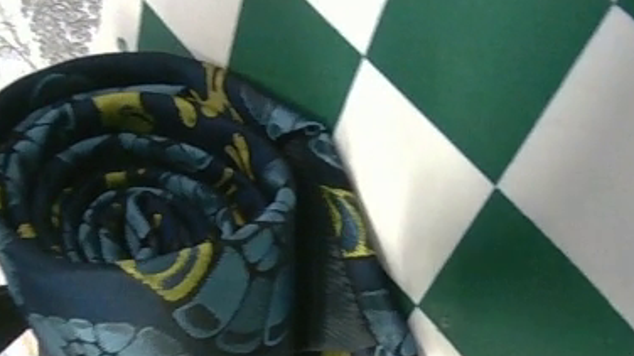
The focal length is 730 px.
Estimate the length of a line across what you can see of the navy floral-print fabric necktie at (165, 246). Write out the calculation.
Actual size ≈ 7.1 cm
Edge pixels: (20, 308), (345, 170)
Size in the image = √((345 − 20)² + (308 − 170)²) = 353 px
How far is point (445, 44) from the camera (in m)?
0.125
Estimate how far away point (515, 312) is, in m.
0.136
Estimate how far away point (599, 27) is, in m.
0.104
